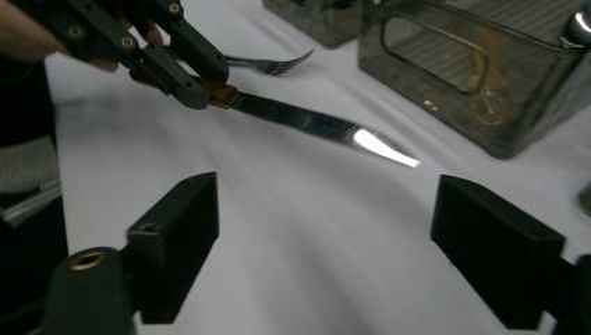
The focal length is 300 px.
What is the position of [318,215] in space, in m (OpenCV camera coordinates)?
(0.014, 0.029, 0.186)

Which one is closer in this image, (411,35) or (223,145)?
(411,35)

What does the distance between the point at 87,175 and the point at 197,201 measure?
214 millimetres

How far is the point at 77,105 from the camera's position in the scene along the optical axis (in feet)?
1.011

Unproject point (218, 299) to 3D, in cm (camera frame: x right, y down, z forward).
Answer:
(-4.2, 7.1, 16.3)

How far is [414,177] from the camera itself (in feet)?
0.634

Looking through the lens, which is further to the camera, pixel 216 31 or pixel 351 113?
pixel 216 31

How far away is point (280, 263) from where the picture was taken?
0.560 ft

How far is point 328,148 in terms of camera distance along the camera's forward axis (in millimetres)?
219

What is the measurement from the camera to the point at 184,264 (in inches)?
2.87

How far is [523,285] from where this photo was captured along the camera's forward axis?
2.59 inches

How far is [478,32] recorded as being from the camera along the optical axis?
16.2cm

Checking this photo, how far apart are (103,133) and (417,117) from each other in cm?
26.7

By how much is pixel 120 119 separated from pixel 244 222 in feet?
0.581

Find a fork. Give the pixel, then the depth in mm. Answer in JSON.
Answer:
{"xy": [272, 64], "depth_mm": 296}

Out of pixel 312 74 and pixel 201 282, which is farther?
pixel 312 74

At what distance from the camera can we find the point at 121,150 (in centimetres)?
25.3

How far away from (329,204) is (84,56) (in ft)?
0.518
